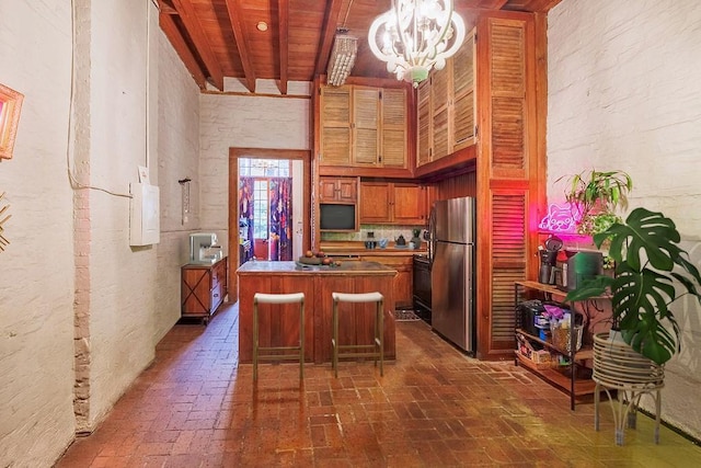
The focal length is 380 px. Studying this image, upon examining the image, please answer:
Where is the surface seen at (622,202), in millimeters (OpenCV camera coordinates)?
(2050, -239, 2887)

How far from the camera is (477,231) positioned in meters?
3.72

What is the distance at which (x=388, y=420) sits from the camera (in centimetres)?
254

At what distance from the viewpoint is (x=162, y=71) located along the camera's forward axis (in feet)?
14.1

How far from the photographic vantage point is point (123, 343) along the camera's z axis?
9.43 feet

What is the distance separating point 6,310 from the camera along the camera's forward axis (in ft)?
5.70

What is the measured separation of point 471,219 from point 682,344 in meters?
1.81

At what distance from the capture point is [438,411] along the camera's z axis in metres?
2.67

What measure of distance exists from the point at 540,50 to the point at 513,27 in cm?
35

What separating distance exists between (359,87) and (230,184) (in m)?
2.53

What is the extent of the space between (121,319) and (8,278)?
45.7 inches

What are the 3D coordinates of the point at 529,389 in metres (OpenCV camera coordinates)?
(1.42, 1.24, 3.05)

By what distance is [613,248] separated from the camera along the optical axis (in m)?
2.18

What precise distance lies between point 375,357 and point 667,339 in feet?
7.37

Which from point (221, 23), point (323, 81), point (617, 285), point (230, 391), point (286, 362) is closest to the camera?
point (617, 285)

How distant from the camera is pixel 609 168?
2.99 metres

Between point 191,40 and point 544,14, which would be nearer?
point 544,14

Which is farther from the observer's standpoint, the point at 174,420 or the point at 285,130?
the point at 285,130

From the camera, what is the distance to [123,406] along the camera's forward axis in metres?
2.71

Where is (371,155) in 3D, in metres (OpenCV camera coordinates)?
(0.31, -1.16, 5.65)

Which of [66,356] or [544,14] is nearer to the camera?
[66,356]

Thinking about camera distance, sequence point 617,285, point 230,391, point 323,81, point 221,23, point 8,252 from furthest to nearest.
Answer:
1. point 323,81
2. point 221,23
3. point 230,391
4. point 617,285
5. point 8,252

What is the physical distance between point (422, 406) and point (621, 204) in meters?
2.12
